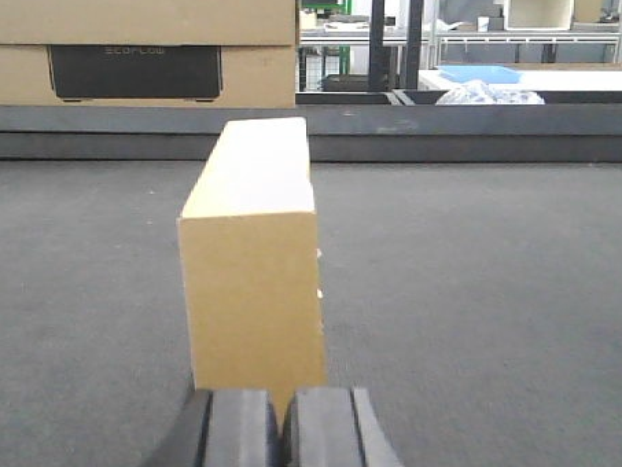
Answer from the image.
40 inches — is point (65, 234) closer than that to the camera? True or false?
true
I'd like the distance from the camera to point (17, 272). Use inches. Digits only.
23.6
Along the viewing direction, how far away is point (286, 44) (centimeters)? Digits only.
97.9
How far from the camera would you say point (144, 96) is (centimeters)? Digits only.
99.3
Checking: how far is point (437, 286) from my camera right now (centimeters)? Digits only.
58.4
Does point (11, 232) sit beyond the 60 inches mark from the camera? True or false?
false
